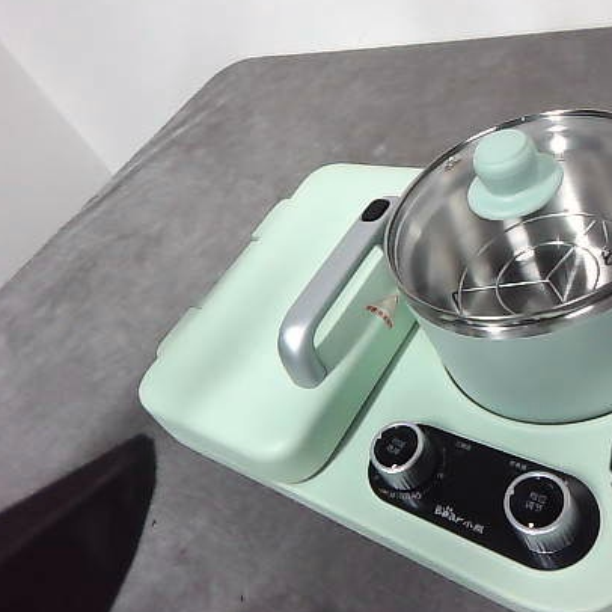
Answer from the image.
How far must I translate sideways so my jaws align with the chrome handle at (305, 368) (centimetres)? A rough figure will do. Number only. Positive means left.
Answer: +5
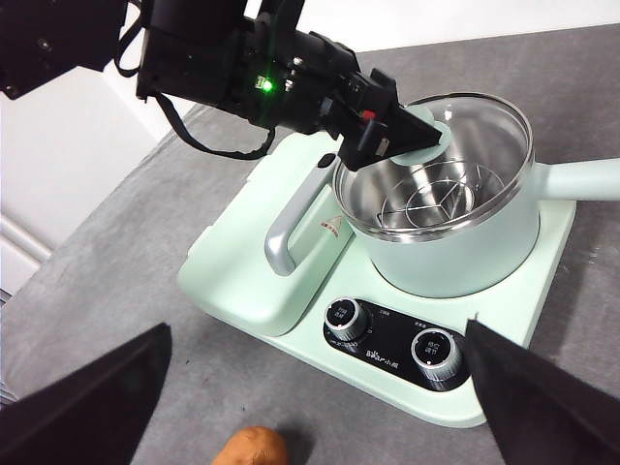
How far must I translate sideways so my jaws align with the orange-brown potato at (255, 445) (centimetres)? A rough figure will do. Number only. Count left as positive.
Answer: +5
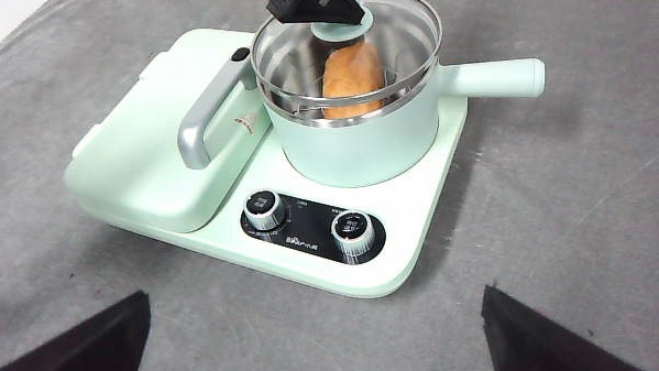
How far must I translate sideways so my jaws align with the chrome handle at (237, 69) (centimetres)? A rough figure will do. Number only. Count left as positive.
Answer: +7
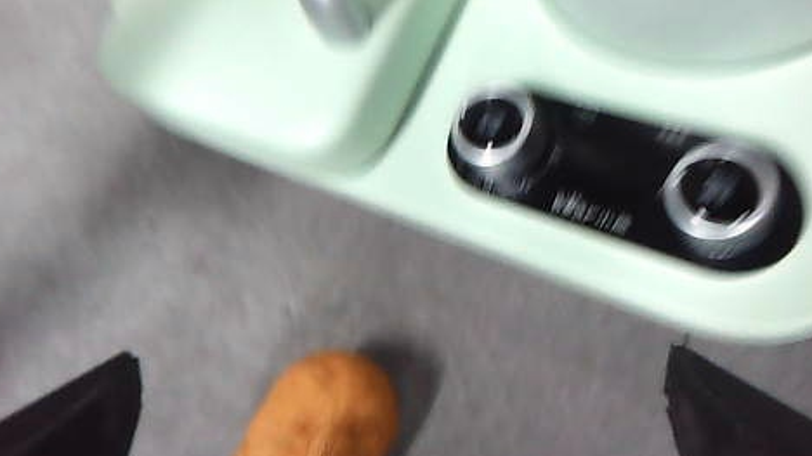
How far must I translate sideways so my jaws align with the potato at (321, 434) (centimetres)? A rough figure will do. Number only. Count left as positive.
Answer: +3
